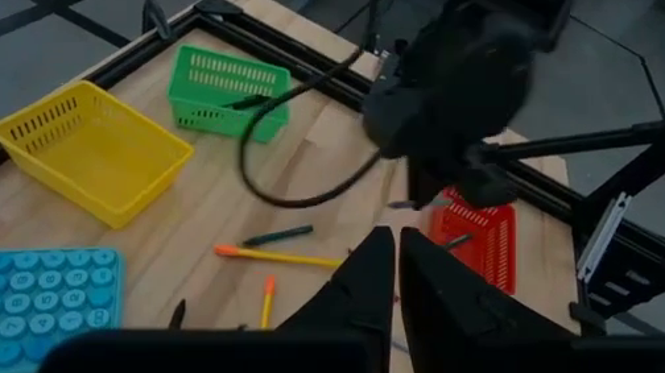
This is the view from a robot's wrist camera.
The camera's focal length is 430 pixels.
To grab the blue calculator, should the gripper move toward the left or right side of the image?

left

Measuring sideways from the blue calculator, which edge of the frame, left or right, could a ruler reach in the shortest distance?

left

